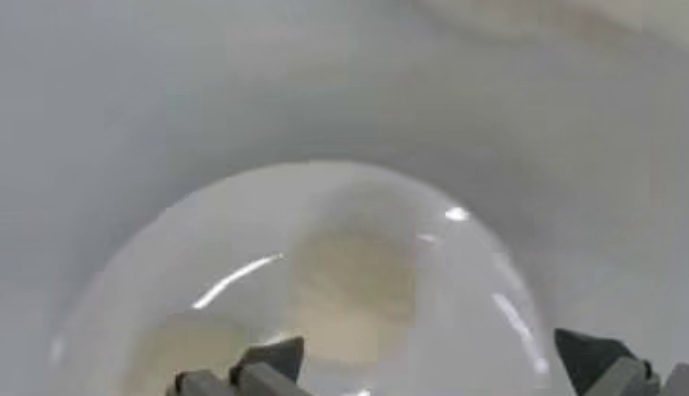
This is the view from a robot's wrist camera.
**Question:** How far away does the baozi at (353, 289) sit from the point where this was shot (centimetres)? Reply in plain English.
**Answer:** Looking through the camera, the baozi at (353, 289) is about 39.5 cm away.

**Question:** How far away does point (348, 310) sit from the point where this was shot (centimetres)? Reply in plain English.
**Answer:** Looking through the camera, point (348, 310) is about 39.6 cm away.

**Question:** How far away does point (78, 180) sit from the point where this was shot (centimetres)? Reply in plain English.
**Answer:** Looking through the camera, point (78, 180) is about 36.4 cm away.

**Question:** How far away does point (284, 121) sit from the point where this was shot (centimetres)? Reply in plain English.
**Answer:** Looking through the camera, point (284, 121) is about 38.9 cm away.

**Question:** How far away does point (482, 298) sit from the point where this was shot (centimetres)? Reply in plain English.
**Answer:** Looking through the camera, point (482, 298) is about 40.5 cm away.

**Question:** How far away does point (591, 236) sit from the point where this was shot (centimetres)? Reply in plain English.
**Answer:** Looking through the camera, point (591, 236) is about 43.9 cm away.

